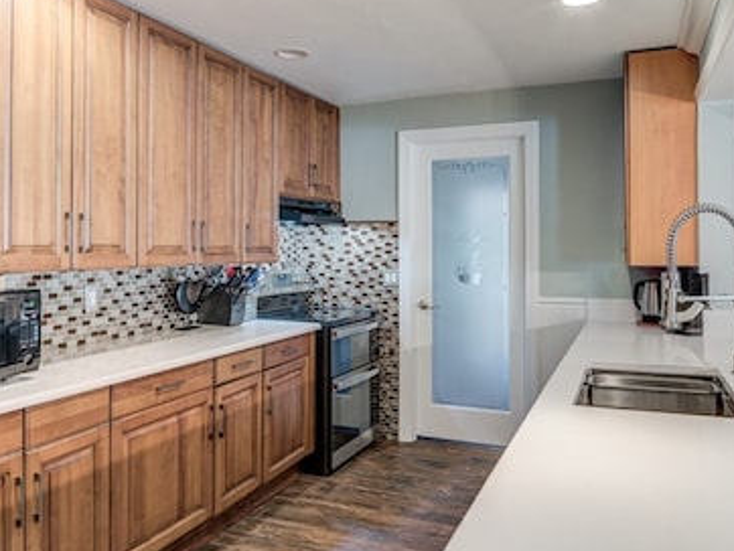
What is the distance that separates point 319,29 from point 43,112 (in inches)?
49.9

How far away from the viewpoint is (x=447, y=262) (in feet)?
14.6

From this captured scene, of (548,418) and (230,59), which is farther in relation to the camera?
(230,59)

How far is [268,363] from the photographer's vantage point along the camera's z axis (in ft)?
11.0

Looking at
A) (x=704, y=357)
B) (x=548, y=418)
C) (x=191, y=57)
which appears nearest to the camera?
(x=548, y=418)

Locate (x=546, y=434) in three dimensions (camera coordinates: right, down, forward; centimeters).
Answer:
(40, 36, 150)

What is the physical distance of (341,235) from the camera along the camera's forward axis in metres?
4.67

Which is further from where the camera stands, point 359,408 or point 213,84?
point 359,408

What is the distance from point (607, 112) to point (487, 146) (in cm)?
76

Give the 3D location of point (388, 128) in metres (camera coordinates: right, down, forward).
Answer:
(0.14, -1.01, 4.41)

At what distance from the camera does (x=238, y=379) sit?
309 cm

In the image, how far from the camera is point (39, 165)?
2215mm

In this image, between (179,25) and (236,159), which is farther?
(236,159)

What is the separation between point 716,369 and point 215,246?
87.1 inches

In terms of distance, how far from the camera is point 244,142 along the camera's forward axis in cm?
345

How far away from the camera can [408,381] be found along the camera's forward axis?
447 cm

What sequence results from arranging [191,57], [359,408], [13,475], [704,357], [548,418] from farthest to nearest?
[359,408], [191,57], [704,357], [13,475], [548,418]

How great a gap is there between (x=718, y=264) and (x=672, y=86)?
95 centimetres

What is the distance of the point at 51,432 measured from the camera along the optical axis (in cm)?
209

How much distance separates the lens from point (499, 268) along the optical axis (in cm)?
430

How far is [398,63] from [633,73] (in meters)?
1.21

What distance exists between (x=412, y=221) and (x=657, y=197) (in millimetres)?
1603

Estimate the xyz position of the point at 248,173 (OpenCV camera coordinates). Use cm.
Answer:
(-64, -56, 348)
